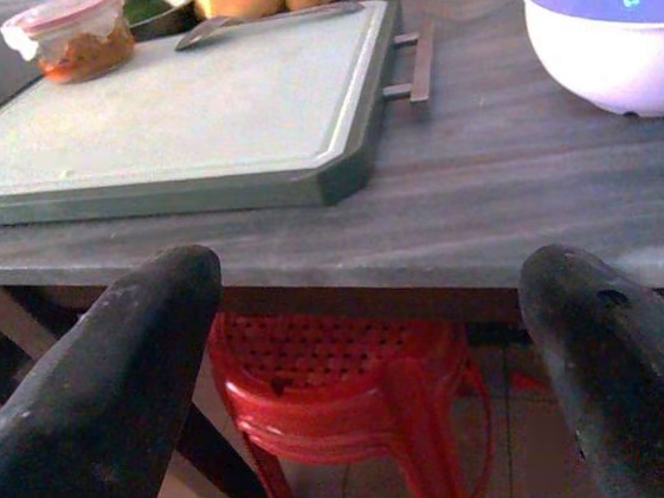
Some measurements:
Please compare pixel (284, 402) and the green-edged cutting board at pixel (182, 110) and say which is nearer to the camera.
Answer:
green-edged cutting board at pixel (182, 110)
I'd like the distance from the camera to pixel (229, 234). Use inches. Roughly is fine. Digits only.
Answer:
10
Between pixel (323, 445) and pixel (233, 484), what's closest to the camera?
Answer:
pixel (323, 445)
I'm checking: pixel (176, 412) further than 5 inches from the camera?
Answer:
nope
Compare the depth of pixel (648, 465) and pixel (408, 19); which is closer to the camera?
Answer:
pixel (648, 465)
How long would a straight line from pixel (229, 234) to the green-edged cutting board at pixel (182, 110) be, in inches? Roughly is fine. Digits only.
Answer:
6
